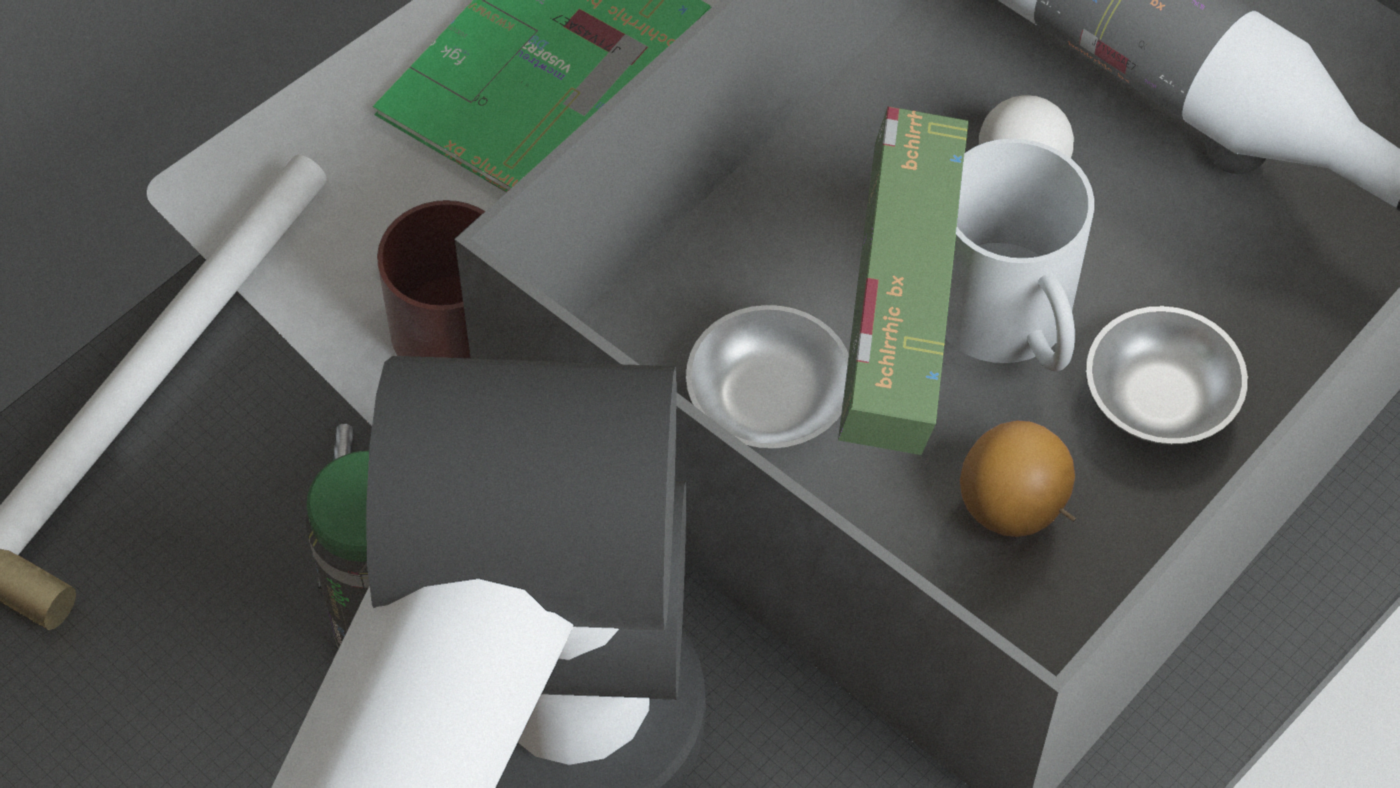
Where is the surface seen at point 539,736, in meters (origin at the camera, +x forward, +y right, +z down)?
(1.414, -0.083, 0.178)

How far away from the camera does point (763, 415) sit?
62.12 inches

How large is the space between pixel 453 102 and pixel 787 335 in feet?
0.880

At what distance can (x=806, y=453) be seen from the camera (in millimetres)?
1570

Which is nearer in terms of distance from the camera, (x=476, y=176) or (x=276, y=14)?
(x=476, y=176)

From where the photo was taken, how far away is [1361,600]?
152.6 cm

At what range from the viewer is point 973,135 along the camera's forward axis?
1687 mm

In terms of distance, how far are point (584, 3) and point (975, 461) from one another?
428 millimetres

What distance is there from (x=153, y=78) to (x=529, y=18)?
1.246 feet

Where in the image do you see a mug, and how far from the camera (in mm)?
[1018, 221], 1618 mm

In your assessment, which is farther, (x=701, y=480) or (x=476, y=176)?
(x=476, y=176)

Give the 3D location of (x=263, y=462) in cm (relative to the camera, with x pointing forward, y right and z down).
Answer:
(157.0, -25.1, 3.9)

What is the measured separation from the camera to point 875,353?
1.438 metres

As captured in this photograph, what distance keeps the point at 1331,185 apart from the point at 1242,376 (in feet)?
0.561

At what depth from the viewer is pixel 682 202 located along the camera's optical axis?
64.49 inches

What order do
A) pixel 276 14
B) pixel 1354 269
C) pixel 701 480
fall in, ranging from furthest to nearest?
pixel 276 14 > pixel 1354 269 > pixel 701 480

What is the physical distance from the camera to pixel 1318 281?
1631mm

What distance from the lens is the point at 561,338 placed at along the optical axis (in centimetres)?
143.6
